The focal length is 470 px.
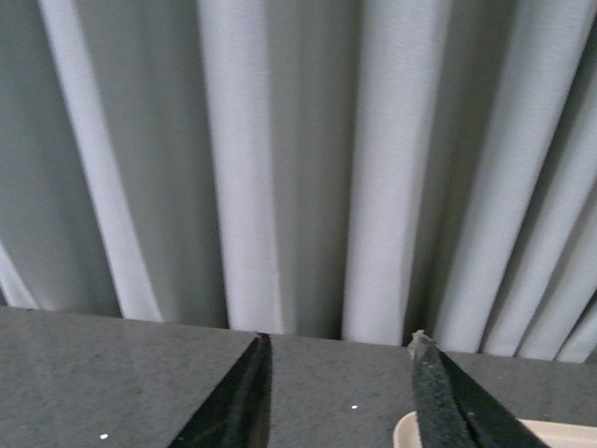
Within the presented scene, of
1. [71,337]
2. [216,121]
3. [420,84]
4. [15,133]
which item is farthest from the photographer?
[71,337]

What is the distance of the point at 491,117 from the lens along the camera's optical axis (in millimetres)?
380

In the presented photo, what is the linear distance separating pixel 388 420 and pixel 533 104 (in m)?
0.289

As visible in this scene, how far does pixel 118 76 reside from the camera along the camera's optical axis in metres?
0.387

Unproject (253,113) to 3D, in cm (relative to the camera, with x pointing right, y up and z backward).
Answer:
(-3.6, 8.9, -38.1)

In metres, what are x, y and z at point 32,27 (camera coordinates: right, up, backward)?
(-0.234, 0.172, -0.415)

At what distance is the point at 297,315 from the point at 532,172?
0.275 m

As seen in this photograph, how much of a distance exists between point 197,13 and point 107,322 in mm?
350

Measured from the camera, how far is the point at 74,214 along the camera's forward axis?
50.6 centimetres

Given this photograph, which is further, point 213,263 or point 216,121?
point 213,263

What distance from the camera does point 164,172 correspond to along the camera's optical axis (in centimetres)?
44.9

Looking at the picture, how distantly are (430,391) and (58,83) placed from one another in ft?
1.511

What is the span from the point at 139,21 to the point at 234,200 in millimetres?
165

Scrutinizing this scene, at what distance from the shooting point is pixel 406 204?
41.4 cm

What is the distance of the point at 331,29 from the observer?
38.3cm

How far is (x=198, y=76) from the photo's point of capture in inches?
16.47

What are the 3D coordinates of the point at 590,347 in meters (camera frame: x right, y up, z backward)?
(0.302, -0.127, -0.471)

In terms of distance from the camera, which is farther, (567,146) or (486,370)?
(486,370)

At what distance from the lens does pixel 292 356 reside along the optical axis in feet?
1.599

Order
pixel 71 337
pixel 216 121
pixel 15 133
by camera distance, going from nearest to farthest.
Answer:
pixel 216 121 → pixel 15 133 → pixel 71 337

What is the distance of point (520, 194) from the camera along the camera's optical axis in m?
0.385

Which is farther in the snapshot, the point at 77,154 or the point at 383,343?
the point at 383,343

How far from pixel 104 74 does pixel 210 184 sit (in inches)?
5.60
